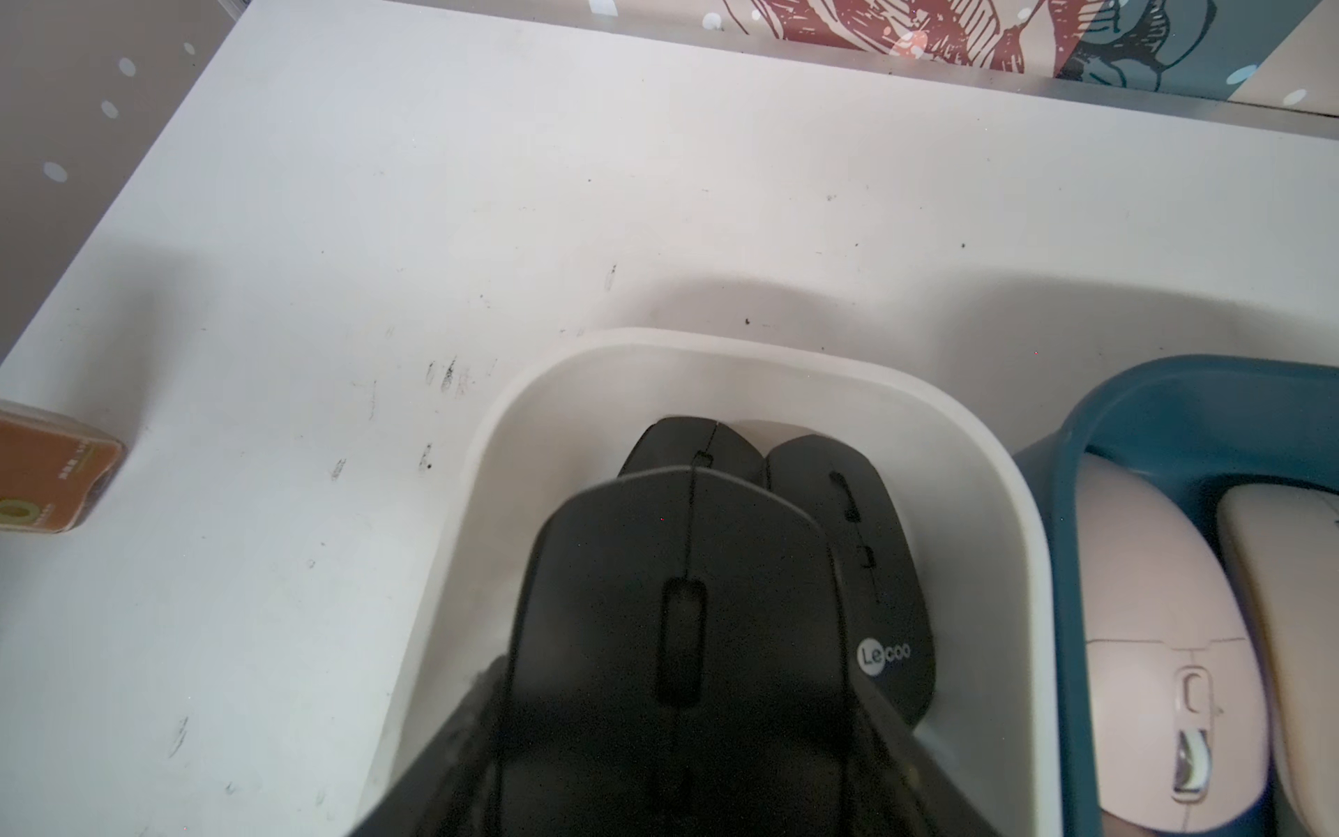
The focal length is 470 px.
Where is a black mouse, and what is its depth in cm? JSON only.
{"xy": [680, 579], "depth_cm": 7.5}
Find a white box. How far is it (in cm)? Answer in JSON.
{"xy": [724, 349], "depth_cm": 14.7}
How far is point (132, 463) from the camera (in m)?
0.220
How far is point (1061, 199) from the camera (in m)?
0.230
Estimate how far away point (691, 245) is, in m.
0.236
